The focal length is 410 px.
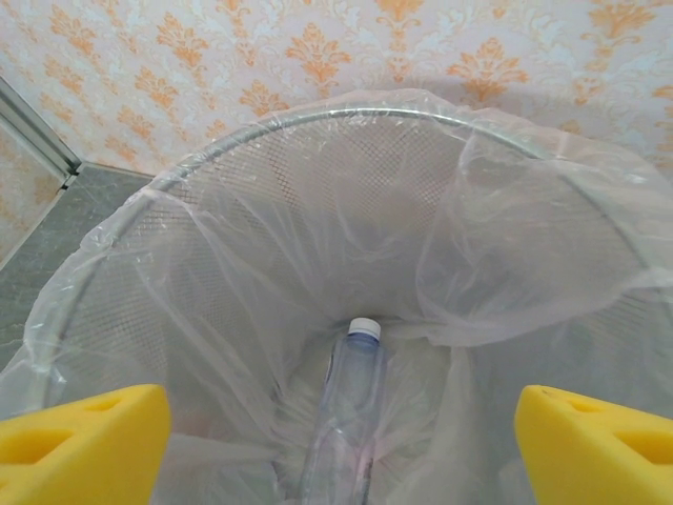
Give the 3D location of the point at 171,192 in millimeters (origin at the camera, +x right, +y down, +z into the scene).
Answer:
(-89, -30, 215)

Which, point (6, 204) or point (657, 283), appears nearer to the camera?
point (657, 283)

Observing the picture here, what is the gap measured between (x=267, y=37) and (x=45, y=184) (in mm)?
540

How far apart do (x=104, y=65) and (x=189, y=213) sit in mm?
355

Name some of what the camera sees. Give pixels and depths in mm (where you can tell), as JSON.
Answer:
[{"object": "clear bottle", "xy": [347, 421]}, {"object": "bin", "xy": [263, 121], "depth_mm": 235}]

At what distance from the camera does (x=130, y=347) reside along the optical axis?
229 millimetres

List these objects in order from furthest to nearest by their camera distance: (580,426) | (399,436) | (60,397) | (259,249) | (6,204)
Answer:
(6,204) > (399,436) > (259,249) > (60,397) > (580,426)

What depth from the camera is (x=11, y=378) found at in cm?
17.8

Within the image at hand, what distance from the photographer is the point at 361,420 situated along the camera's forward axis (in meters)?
0.367

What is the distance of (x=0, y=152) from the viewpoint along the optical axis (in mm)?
603

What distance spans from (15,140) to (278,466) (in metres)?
0.616

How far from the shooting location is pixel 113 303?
215mm

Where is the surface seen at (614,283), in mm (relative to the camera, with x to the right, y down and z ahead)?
(102, 13, 152)

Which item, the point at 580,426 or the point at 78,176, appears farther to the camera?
the point at 78,176

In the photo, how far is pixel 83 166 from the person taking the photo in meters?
0.675

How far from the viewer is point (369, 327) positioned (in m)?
0.407

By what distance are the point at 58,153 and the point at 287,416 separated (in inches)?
22.67

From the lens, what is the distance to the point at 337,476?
1.121 feet
